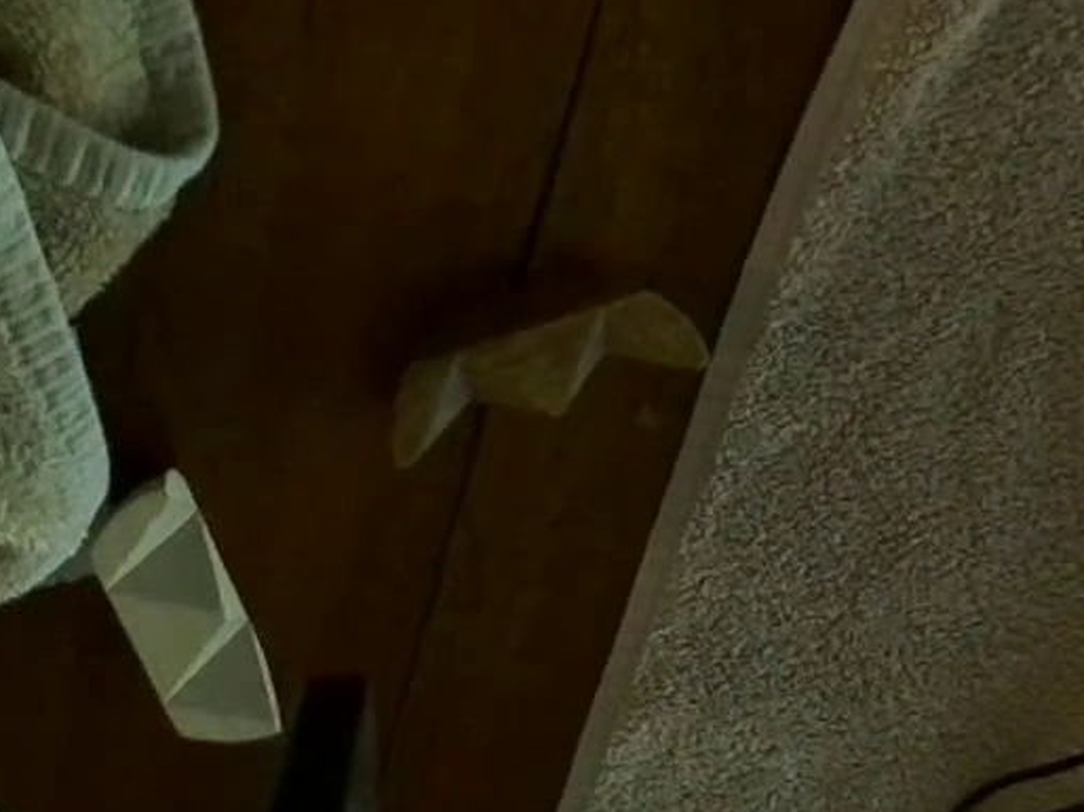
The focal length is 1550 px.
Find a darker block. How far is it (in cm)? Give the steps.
Pixel: (547, 361)
Edge pixels: (393, 418), (692, 322)
Apparent size = sqrt((692 - 393)^2 + (418 - 322)^2) = 314 px
Actual size ≈ 7.1 cm
Depth = focal length * actual size / apparent size = 1550 * 7.1 / 314 = 35.0 cm
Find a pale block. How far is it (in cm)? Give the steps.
Pixel: (190, 616)
Edge pixels: (131, 644), (239, 596)
Apparent size = sqrt((239 - 131)^2 + (644 - 596)^2) = 118 px
Actual size ≈ 2.7 cm
Depth = focal length * actual size / apparent size = 1550 * 2.7 / 118 = 35.5 cm
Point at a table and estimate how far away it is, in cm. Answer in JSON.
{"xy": [368, 28], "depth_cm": 32.6}
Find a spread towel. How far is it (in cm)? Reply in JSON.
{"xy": [914, 469], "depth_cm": 40.1}
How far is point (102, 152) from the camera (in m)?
0.299
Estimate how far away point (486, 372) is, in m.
0.345
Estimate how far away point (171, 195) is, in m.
0.315
